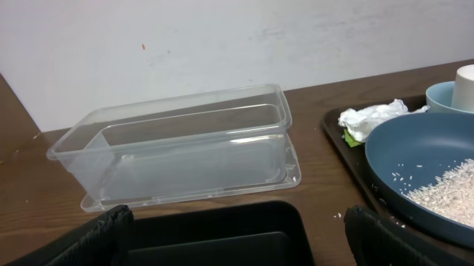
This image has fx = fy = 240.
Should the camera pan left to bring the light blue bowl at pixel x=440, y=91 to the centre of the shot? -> no
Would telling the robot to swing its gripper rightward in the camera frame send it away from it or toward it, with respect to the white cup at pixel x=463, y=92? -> toward it
